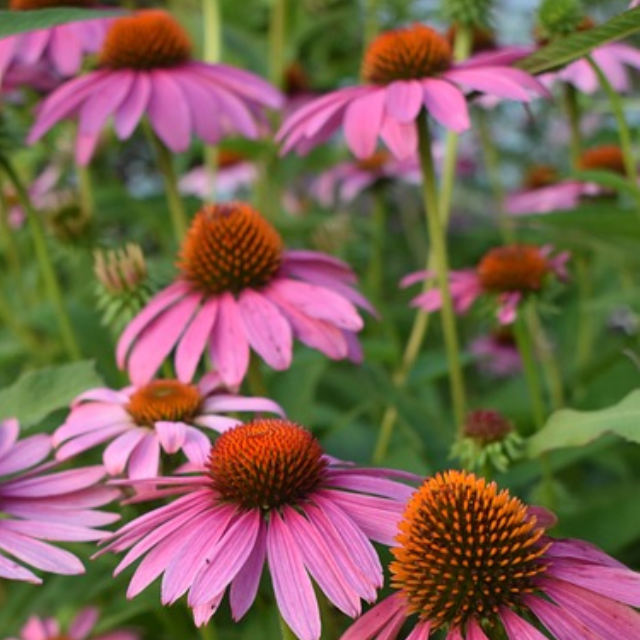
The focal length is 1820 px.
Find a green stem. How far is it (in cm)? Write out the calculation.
Position in the image: (442, 272)
Endpoints: (422, 111), (459, 425)
Size in the image = sqrt((459 - 422)^2 + (425 - 111)^2) = 316 px
Physical size ≈ 11.1 cm
Depth = focal length * physical size / size in the image = 1820 * 11.1 / 316 = 63.9 cm
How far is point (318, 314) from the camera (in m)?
0.58
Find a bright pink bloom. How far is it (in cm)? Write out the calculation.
Position in the image: (265, 526)
Endpoints: (108, 543), (398, 512)
Size in the image = sqrt((398 - 108)^2 + (543 - 512)^2) = 292 px
Physical size ≈ 7.9 cm
Depth = focal length * physical size / size in the image = 1820 * 7.9 / 292 = 49.2 cm
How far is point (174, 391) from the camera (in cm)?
58.2
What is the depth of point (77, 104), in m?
0.69
